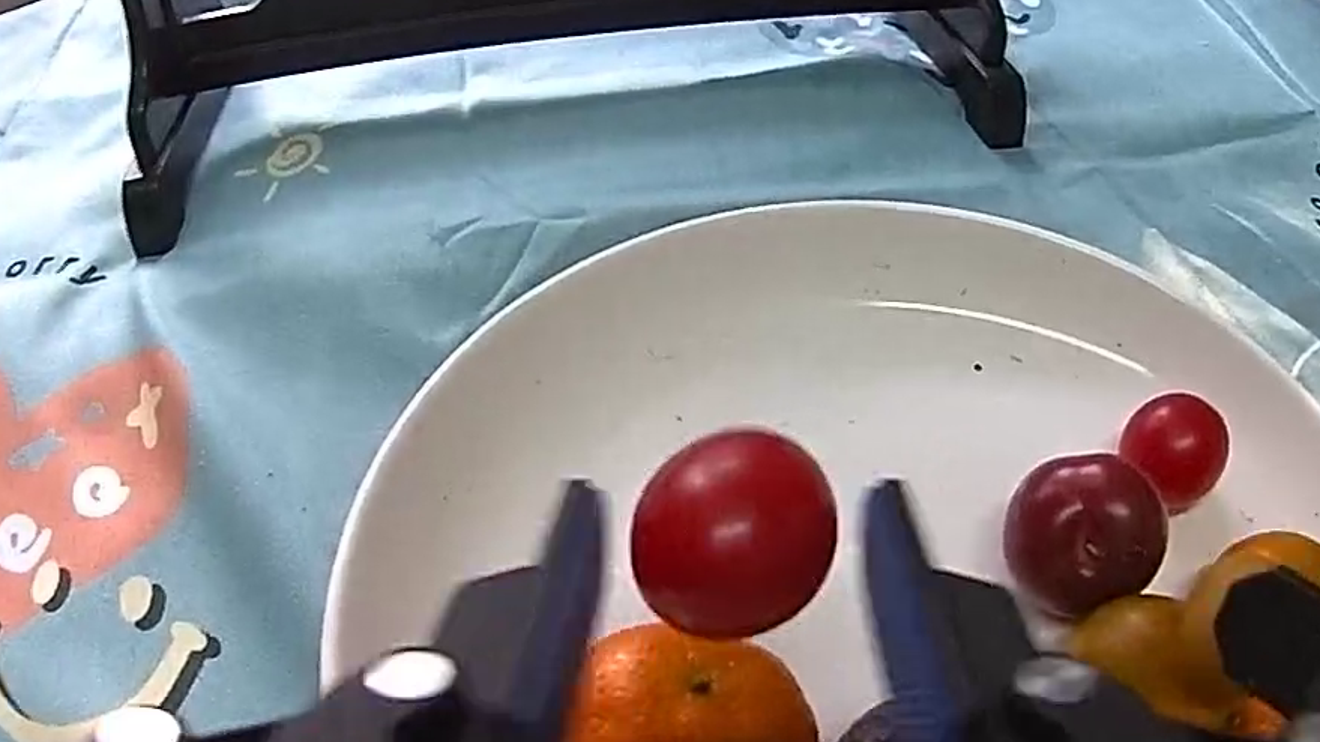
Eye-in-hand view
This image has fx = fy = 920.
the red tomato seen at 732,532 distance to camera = 4.2 inches
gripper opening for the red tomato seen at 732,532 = 1.0 inches
